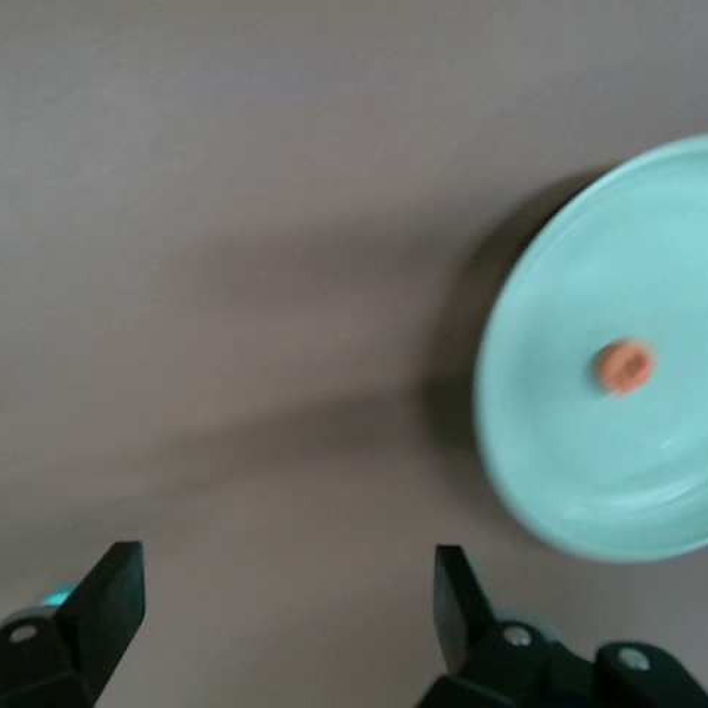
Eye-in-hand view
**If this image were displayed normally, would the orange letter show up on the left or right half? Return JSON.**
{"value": "right"}

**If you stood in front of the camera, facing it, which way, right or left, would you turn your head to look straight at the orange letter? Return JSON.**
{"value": "left"}

